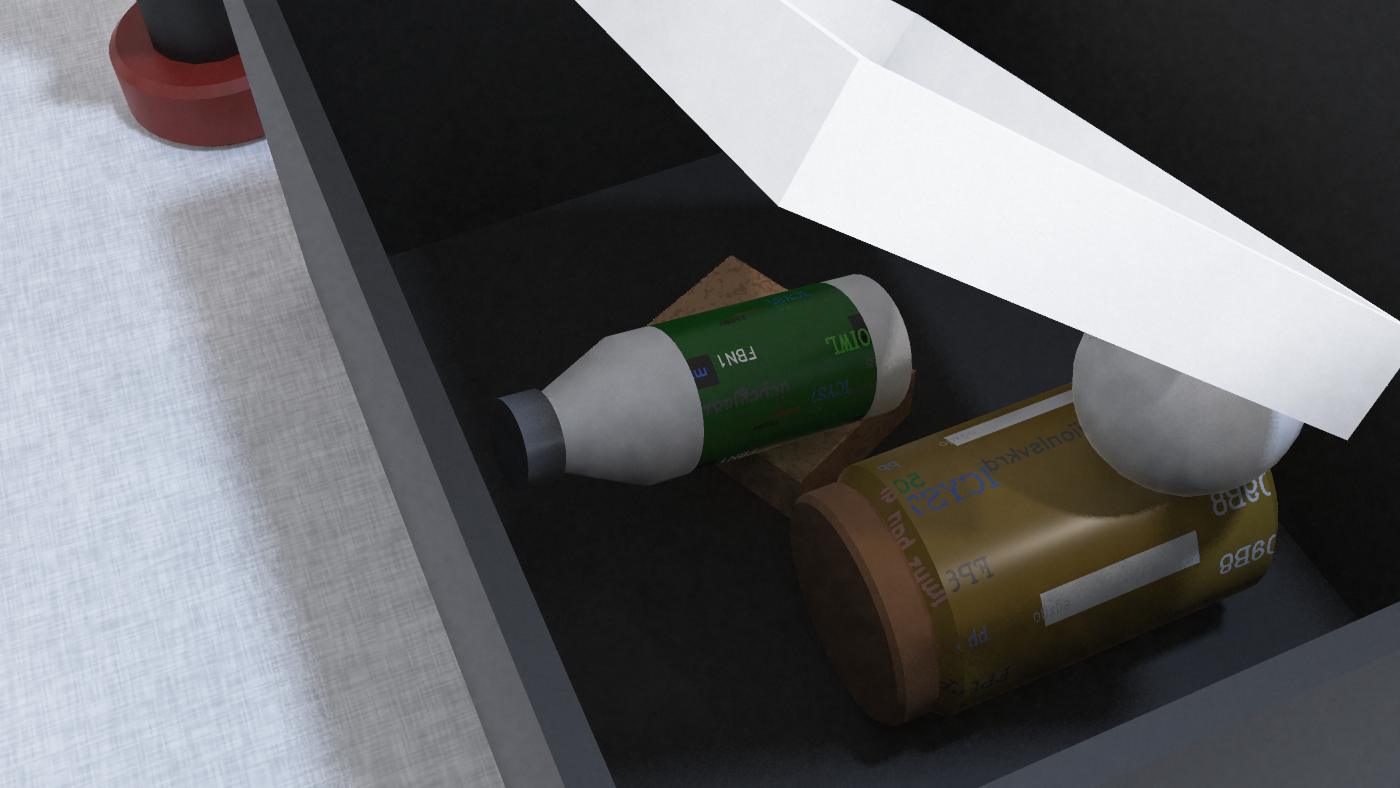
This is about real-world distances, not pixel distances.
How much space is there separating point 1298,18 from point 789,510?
23.5 centimetres

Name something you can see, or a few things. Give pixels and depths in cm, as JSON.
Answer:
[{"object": "bottle", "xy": [710, 388], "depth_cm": 48.6}, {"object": "tray", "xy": [1006, 193], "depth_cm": 29.6}]

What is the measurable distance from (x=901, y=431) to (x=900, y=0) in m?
0.201

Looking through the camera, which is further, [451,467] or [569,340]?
[569,340]

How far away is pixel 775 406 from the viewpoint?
499mm

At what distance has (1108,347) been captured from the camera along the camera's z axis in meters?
0.432

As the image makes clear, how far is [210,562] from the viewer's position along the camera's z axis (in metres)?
0.557

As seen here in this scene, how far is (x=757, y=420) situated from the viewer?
1.631ft

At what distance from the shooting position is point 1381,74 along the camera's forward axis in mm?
436

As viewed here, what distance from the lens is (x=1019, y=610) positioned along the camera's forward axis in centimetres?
45.8

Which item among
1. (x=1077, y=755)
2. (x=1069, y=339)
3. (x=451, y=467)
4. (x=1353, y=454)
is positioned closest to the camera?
(x=1077, y=755)

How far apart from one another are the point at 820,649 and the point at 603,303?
0.181 meters

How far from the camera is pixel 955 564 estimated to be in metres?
0.453

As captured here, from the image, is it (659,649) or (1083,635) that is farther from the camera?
(659,649)

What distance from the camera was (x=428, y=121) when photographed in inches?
23.80

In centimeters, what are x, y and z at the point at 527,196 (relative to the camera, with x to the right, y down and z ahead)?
(-7.4, -8.5, 65.6)

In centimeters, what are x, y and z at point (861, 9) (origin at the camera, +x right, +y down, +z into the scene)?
(5.8, -13.8, 54.8)

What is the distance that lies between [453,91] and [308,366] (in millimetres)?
125
